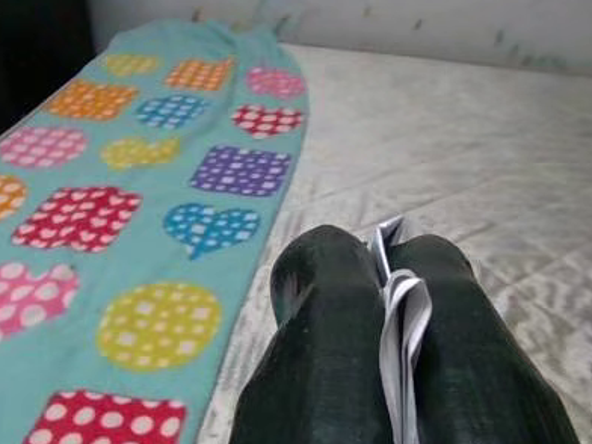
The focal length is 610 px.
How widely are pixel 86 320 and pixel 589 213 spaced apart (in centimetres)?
68.8

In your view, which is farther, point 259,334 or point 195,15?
point 195,15

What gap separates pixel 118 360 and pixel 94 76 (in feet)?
2.32

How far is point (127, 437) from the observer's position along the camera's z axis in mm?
546

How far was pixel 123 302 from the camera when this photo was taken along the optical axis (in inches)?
26.94

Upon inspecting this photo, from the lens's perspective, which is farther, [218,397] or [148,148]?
[148,148]

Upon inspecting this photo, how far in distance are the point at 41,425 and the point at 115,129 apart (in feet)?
1.85

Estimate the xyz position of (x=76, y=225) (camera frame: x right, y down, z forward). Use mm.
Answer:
(-279, 5, 798)

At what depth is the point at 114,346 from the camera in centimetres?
63.2

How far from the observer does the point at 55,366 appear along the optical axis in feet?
2.00

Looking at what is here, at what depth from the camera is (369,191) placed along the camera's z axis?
896 mm

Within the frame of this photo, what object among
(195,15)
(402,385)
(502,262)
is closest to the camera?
(402,385)

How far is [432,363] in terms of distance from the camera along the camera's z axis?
65 mm

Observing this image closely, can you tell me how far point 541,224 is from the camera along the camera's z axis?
0.84 m

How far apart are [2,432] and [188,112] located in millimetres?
638

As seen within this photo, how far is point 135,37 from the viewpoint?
1311 millimetres

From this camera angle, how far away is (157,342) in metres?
0.64

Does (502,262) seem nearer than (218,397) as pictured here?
No

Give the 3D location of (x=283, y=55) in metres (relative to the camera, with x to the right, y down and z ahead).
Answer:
(-0.026, -0.344, 1.285)

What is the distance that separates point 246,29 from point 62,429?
1.04m

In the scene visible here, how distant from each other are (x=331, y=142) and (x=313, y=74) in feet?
0.92

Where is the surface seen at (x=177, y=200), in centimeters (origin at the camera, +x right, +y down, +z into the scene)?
(-16.2, -2.9, 85.4)

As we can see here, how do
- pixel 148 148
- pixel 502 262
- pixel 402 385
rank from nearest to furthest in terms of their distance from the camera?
pixel 402 385
pixel 502 262
pixel 148 148
